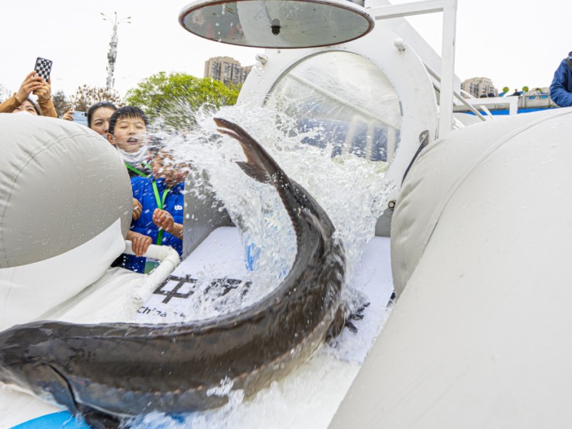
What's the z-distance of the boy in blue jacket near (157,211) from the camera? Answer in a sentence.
From the lens, the boy in blue jacket near (157,211) is about 2.05 m away.

